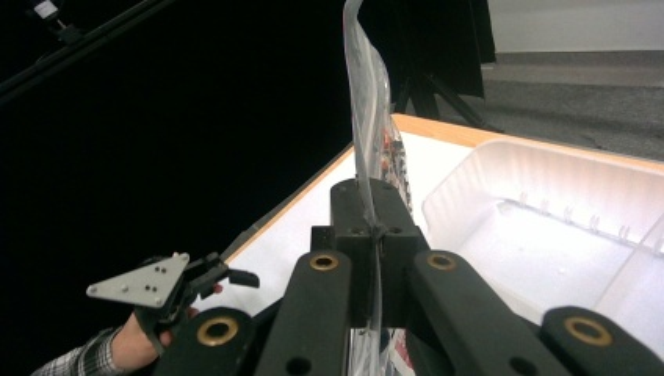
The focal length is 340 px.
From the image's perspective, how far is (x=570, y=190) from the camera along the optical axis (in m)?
0.353

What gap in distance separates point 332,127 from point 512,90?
88.6 cm

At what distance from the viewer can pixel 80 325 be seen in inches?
46.10

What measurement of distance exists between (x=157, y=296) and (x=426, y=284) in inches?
13.81

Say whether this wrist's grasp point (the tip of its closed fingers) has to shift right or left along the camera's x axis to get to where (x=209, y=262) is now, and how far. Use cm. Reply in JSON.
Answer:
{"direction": "left", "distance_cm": 16.0}

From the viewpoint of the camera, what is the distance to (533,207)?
1.334ft

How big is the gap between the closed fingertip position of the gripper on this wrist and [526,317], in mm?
301

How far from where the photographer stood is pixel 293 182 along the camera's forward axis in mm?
1540

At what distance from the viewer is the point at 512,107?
1536 millimetres

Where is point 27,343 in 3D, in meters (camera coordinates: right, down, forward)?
(-0.972, 0.501, 1.085)

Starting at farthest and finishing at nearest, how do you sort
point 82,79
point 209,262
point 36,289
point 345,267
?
1. point 36,289
2. point 82,79
3. point 209,262
4. point 345,267

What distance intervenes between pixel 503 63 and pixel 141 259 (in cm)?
191.1

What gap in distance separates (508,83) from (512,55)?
17.5 cm

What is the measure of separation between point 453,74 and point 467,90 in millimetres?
94

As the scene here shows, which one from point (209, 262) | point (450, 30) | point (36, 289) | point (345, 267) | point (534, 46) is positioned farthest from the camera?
point (534, 46)

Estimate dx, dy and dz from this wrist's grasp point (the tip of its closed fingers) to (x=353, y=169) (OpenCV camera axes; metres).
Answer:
(0.031, -0.038, 0.505)

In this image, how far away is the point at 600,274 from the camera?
32.7cm

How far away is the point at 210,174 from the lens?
127.6 centimetres

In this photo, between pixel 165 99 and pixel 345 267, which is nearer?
pixel 345 267

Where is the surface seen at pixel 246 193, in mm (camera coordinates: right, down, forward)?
(-350, 25, 1409)

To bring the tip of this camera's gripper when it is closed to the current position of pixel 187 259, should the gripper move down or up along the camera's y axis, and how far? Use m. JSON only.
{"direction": "down", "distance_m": 0.072}

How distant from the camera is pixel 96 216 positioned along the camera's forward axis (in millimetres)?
1083

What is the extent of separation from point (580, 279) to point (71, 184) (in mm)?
1224

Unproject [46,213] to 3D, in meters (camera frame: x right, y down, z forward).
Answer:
(-0.837, 0.077, 0.992)

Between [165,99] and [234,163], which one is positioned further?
[234,163]

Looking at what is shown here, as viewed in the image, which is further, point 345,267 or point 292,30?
point 292,30

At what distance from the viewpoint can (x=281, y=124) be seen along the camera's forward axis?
1.388 meters
